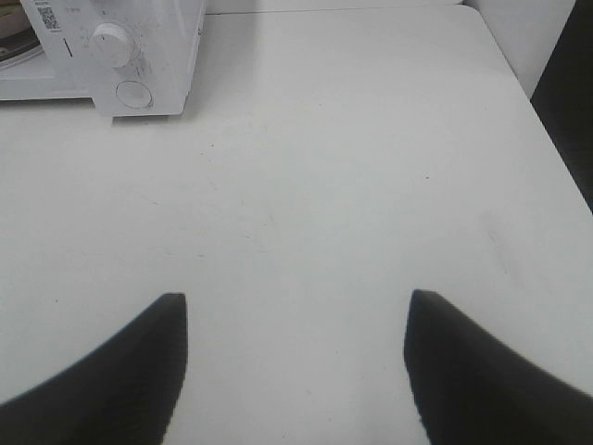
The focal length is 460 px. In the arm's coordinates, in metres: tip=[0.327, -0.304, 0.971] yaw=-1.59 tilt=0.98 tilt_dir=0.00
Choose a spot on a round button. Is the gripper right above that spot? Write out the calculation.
Round button: pixel (132, 93)
Going straight down, the gripper lands: below the picture
Error right in the picture ≈ -0.171 m
Error up in the picture ≈ 0.337 m
Picture right, in the arm's axes = (cos(yaw), sin(yaw)) = (cos(-1.59), sin(-1.59)) = (-0.019, -1.000)
Picture up, in the arm's axes = (-sin(yaw), cos(yaw)) = (1.000, -0.019)
Move = error right · picture right + error up · picture up = -0.171 · (-0.019, -1.000) + 0.337 · (1.000, -0.019) = (0.340, 0.165) m
Target = tip + move = (0.327, -0.304) + (0.340, 0.165) = (0.667, -0.139) m
Length of the move = √(0.340² + 0.165²) = 0.378 m
Lined up (within 0.02 m)? 0.378 ≥ 0.02, so no
